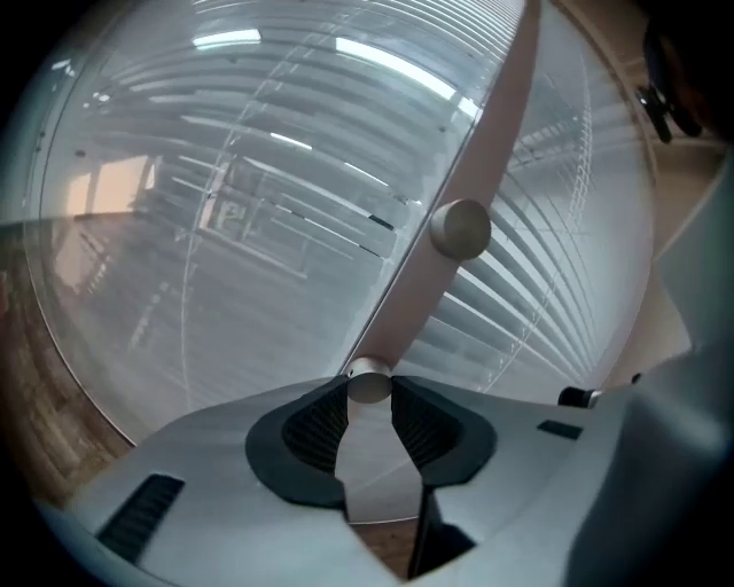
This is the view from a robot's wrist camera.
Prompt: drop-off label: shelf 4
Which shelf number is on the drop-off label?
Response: Shelf 4

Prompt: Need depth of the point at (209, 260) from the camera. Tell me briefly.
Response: Looks like 11.4 centimetres.

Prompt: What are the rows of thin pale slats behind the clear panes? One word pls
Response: Blinds

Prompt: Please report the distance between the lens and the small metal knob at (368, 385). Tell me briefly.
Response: About 9.5 centimetres.

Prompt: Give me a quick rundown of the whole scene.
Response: A wide-angle view shows a gripper in front of clear, reflective panes with slatted blinds behind them. A pinkish-grey strip runs diagonally between the panes with round metal pieces on it, one of them at the gripper's black fingers. Some wood-look flooring shows at the lower left.

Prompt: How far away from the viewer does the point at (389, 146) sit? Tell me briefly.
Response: Somewhere near 9.3 centimetres.

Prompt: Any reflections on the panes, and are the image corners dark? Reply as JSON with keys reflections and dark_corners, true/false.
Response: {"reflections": true, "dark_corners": true}

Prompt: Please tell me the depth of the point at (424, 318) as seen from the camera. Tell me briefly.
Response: 10.0 centimetres or so.

